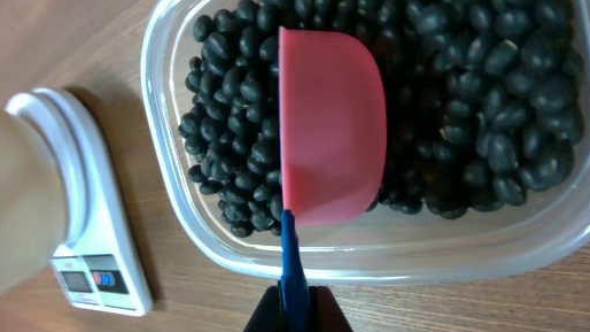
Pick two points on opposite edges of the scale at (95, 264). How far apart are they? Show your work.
Actual size ≈ 21.5 cm
Opposite edges: (43, 88), (110, 312)
Size in the image = √((110 − 43)² + (312 − 88)²) = 234 px
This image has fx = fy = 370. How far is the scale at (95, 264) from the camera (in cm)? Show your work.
Depth = focal length × actual size ÷ size in the image = 370 × 21.5 ÷ 234 = 34.0 cm
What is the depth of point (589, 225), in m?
0.081
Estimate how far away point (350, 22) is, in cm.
11.9
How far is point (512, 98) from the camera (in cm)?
10.0
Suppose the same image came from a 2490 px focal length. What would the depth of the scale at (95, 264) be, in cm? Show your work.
Depth = focal length × actual size ÷ size in the image = 2490 × 21.5 ÷ 234 = 228.8 cm
